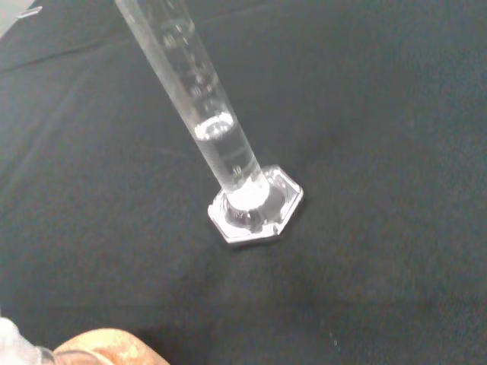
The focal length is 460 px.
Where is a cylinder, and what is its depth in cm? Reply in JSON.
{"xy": [161, 24], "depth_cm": 20.7}
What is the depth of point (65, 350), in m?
0.227
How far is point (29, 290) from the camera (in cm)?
31.8
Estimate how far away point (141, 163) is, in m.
0.372
